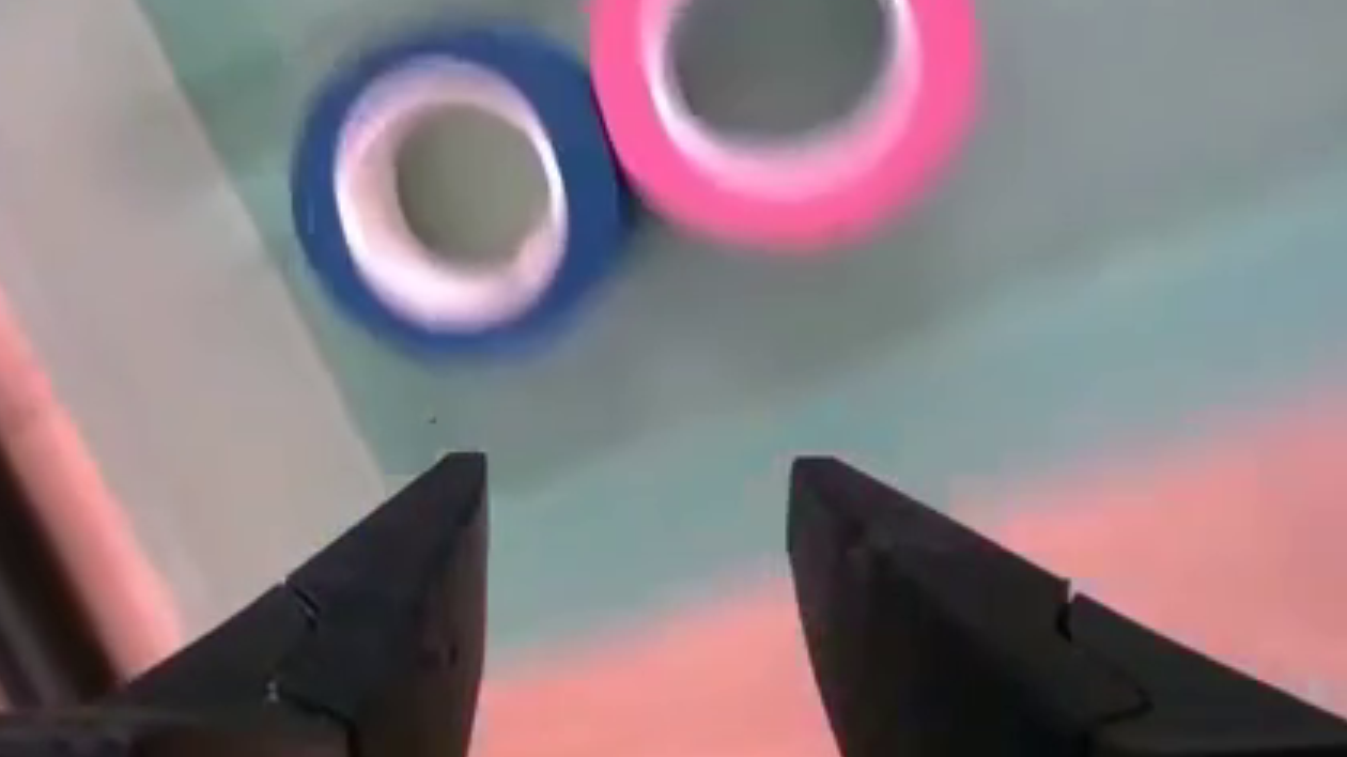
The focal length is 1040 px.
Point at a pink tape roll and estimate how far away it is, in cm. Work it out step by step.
Pixel: (806, 194)
Edges: (591, 48), (976, 48)
Span in pixels = 976 - 591 = 385 px
Physical span ≈ 6.1 cm
Depth = focal length · physical span / span in pixels = 1040 · 6.1 / 385 = 16.5 cm
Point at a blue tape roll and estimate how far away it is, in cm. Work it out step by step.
Pixel: (428, 303)
Edges: (405, 36), (507, 351)
Span in pixels = √((507 - 405)² + (351 - 36)²) = 331 px
Physical span ≈ 5.9 cm
Depth = focal length · physical span / span in pixels = 1040 · 5.9 / 331 = 18.5 cm
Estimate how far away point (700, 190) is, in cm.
17.5
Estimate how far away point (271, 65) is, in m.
0.217
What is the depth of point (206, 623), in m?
0.258
